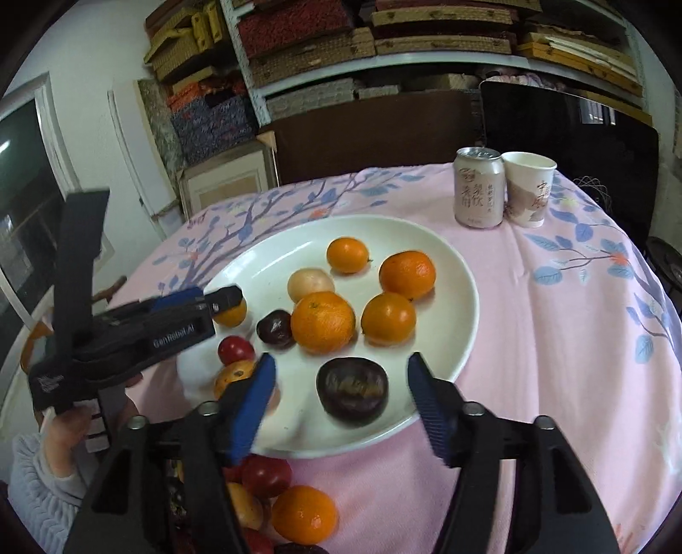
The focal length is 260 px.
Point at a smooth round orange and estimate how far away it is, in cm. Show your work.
Location: (406, 274)
Edges: (379, 282), (434, 269)
Size in pixels = √((434 − 379)² + (282 − 269)²) = 57 px
Physical size ≈ 4.5 cm
Depth = focal length × physical size ÷ size in pixels = 260 × 4.5 ÷ 57 = 20.5 cm
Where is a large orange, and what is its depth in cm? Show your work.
Location: (323, 320)
Edges: (291, 332), (353, 311)
Size in pixels = √((353 − 291)² + (332 − 311)²) = 65 px
Physical size ≈ 4.7 cm
Depth = focal length × physical size ÷ size in pixels = 260 × 4.7 ÷ 65 = 18.8 cm
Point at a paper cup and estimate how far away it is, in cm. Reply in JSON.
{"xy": [529, 171], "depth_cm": 21.6}
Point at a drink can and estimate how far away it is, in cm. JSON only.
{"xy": [479, 170], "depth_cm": 23.6}
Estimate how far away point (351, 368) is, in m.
0.156
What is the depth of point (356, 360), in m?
0.162
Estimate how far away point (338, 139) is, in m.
0.945
